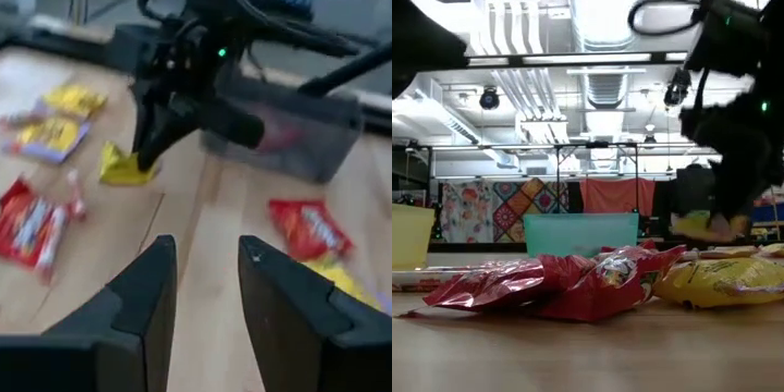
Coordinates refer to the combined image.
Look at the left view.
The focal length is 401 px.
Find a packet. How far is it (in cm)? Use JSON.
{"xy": [126, 170], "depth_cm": 41.3}
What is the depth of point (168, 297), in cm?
8.0
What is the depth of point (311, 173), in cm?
49.9
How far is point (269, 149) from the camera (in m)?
0.497
